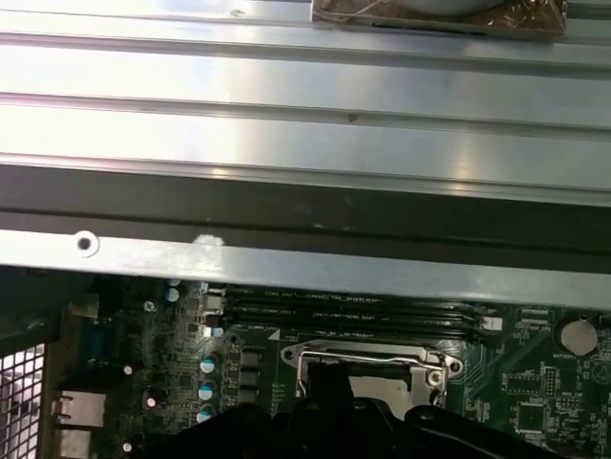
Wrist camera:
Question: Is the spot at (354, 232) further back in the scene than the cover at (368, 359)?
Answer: No.

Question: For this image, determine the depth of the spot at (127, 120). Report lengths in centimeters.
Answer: About 25cm from the camera.

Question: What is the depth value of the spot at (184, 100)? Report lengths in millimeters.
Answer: About 248mm from the camera.

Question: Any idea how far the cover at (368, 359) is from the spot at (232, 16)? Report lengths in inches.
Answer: About 9in apart.

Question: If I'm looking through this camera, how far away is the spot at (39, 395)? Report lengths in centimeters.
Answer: That's 18cm.

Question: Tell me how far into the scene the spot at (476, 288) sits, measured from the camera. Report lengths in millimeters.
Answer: Roughly 68mm from the viewpoint.

